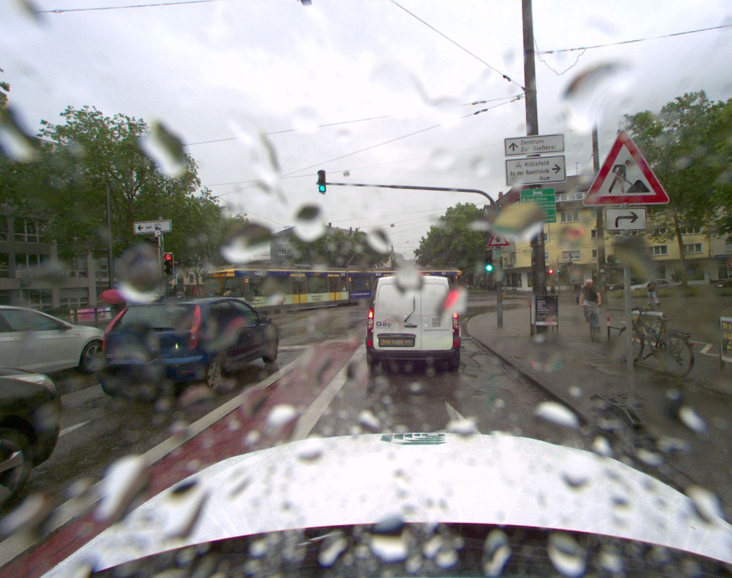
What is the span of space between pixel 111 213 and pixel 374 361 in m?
48.2

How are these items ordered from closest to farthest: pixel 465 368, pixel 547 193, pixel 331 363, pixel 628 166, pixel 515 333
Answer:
1. pixel 628 166
2. pixel 465 368
3. pixel 331 363
4. pixel 547 193
5. pixel 515 333

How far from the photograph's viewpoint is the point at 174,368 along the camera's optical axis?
5846 millimetres

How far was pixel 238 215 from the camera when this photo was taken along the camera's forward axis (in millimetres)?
80081

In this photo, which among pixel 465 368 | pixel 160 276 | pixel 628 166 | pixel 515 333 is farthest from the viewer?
pixel 515 333

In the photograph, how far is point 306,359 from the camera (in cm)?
867

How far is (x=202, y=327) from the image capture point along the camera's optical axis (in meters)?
6.13

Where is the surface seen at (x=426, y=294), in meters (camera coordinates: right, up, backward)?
(1.12, -0.10, -6.92)

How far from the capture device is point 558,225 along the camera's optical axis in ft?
35.7

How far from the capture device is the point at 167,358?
5.84 m

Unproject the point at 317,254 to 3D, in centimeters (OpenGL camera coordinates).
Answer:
(-916, 675, -7845)

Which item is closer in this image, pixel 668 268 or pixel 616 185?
pixel 616 185

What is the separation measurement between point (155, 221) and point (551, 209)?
46.8ft

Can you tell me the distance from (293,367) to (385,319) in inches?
88.4

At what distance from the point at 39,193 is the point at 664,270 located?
73.0 meters

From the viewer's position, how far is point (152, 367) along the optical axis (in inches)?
232

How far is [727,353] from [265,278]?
90.6 ft

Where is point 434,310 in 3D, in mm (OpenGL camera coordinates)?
(1255, -375, -6860)

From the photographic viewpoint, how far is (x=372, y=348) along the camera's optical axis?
697 centimetres

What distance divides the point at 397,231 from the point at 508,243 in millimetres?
8782

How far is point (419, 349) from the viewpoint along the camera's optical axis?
687cm

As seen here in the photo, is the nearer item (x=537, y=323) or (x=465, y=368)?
(x=465, y=368)

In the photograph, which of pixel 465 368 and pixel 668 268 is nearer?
pixel 465 368
